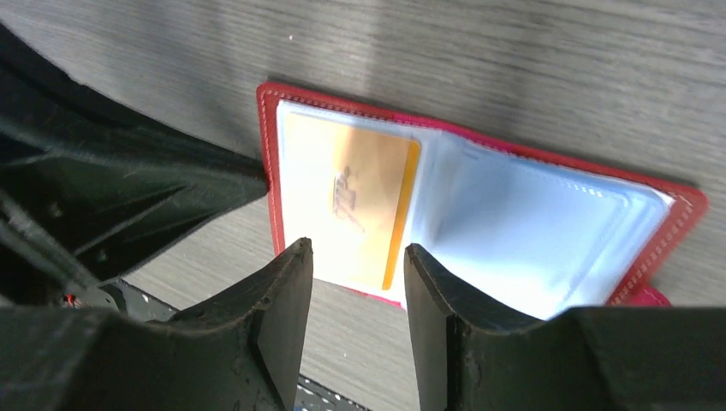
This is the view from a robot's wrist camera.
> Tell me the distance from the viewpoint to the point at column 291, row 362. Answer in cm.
I'd say 10.5 cm.
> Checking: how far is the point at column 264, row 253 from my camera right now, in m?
Roughly 0.223 m from the viewpoint.
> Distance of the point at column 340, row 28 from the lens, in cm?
About 13.0 cm from the camera.
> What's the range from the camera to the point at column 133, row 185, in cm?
Roughly 13.8 cm from the viewpoint.
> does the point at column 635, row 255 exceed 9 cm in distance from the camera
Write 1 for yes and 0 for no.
1
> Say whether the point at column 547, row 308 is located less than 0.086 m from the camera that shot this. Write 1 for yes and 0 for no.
0
